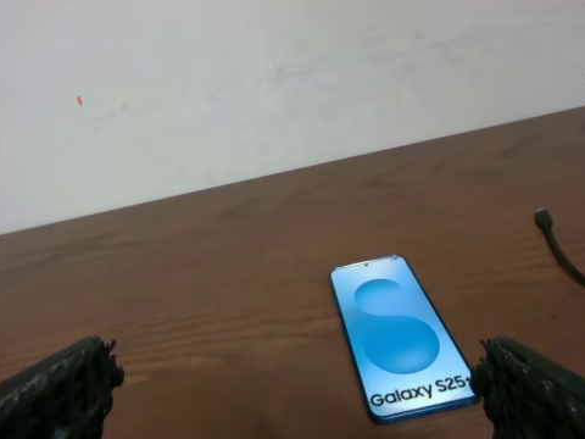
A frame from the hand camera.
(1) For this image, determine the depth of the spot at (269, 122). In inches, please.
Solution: 23.0 inches
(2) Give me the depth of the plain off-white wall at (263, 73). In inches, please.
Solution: 21.7 inches
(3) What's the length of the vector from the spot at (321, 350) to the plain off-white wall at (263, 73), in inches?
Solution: 15.6 inches
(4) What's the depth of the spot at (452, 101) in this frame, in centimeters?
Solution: 61.7 centimeters
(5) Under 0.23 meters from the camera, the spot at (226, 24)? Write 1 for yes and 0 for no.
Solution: 0
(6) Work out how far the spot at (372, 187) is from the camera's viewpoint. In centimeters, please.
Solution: 52.9 centimeters
